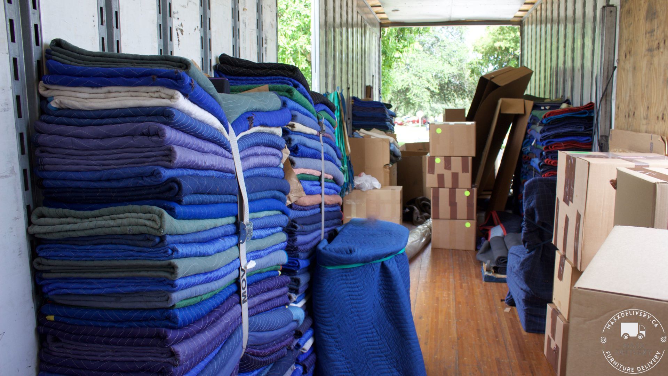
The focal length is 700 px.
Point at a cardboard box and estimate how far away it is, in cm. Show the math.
Position in the image: (564, 283)
Opposite edges: (564, 256), (564, 317)
Span in the image = 317 - 256 = 61 px
True span ~ 29.5 cm
Distance from the camera = focal length * true span / span in the image = 700 * 29.5 / 61 = 338.5 cm
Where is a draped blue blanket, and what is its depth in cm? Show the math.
Position in the image: (365, 303)
Opposite edges: (358, 219), (370, 374)
Span in the image = sqrt((370 - 358)**2 + (374 - 219)**2) = 155 px
True span ~ 72.5 cm
Distance from the camera = focal length * true span / span in the image = 700 * 72.5 / 155 = 327.4 cm
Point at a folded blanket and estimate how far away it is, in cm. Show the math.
Position in the image: (161, 241)
Opposite edges: (37, 249), (287, 221)
Span in the image = sqrt((287 - 37)**2 + (249 - 221)**2) = 252 px
True span ~ 78.0 cm
Distance from the camera = focal length * true span / span in the image = 700 * 78.0 / 252 = 216.7 cm
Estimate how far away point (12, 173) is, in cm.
214.8
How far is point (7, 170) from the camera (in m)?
2.13
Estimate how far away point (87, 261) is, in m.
2.15
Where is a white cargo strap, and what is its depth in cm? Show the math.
Position in the image: (243, 239)
Opposite edges: (229, 124), (245, 351)
Span in the image = sqrt((245 - 229)**2 + (351 - 124)**2) = 228 px
True span ~ 80.9 cm
Distance from the camera = focal length * true span / span in the image = 700 * 80.9 / 228 = 248.4 cm
